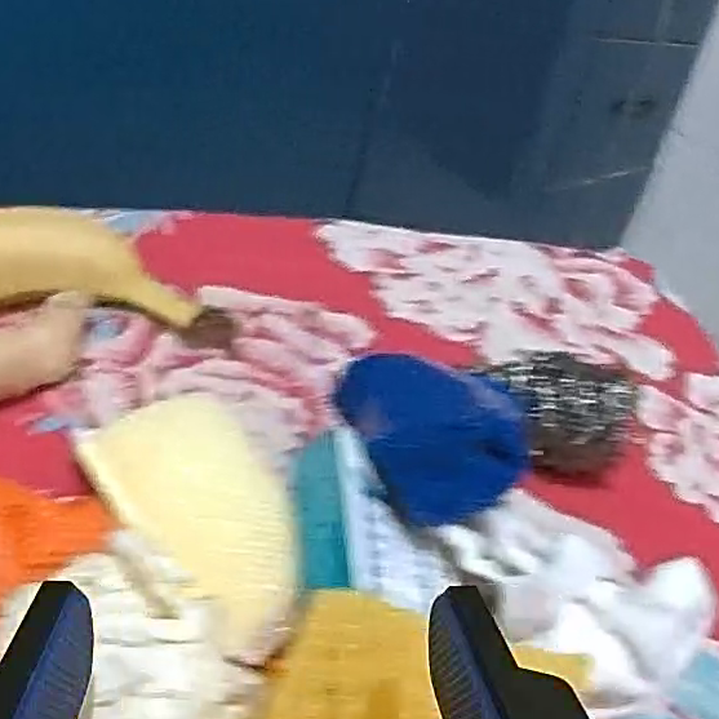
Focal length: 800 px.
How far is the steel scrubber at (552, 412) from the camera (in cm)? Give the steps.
Real size ≈ 4.4 cm
Opposite edges: (539, 472), (566, 352)
Size in pixels = √((566 − 539)² + (472 − 352)²) = 123 px
Depth = focal length × real size ÷ size in pixels = 800 × 4.4 ÷ 123 = 28.6 cm
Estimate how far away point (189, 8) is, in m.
0.533
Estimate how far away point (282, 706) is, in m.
0.143
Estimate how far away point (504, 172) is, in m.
0.947
